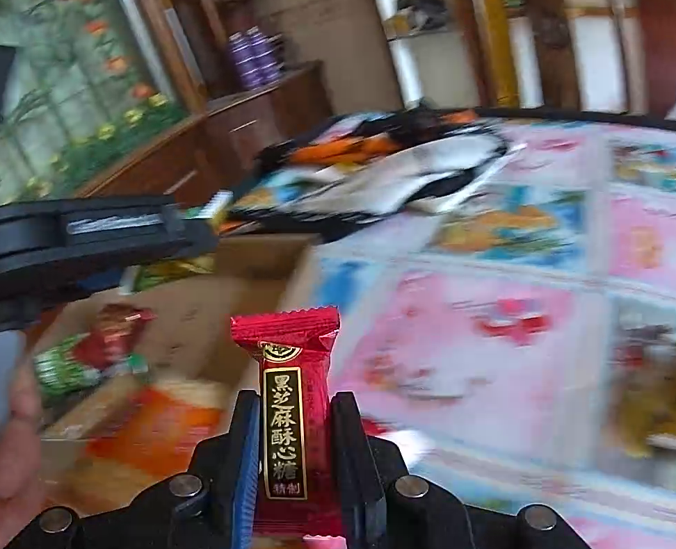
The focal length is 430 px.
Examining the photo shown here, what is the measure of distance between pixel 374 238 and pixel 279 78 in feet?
4.328

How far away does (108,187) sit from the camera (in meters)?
1.023

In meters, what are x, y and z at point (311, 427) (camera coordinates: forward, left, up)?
(0.107, 0.007, -0.040)

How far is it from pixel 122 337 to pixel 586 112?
1.978 ft

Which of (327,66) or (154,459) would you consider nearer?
(154,459)

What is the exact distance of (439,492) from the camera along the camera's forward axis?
0.076m

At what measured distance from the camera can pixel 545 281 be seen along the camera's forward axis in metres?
0.264

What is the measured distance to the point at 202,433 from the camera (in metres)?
0.186

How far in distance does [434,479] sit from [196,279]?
0.260 meters

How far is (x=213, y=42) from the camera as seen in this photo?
137.1 cm

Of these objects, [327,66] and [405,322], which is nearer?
[405,322]

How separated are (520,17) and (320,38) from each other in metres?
0.801

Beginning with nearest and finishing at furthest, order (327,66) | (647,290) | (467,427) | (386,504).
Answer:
(386,504) < (467,427) < (647,290) < (327,66)

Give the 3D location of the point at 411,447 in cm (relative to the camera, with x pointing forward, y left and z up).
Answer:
(19.1, -3.7, -8.2)

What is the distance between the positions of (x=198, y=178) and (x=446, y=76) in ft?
3.082

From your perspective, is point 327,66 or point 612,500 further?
point 327,66

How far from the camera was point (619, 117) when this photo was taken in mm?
451

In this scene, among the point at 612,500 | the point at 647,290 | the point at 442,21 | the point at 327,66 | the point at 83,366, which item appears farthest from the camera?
the point at 327,66

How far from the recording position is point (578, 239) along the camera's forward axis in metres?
0.288

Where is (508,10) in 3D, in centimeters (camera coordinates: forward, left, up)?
(114.0, -58.7, 87.4)

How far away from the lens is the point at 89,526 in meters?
0.062

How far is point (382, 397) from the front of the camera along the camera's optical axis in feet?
0.746

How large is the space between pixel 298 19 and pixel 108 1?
2.559 ft
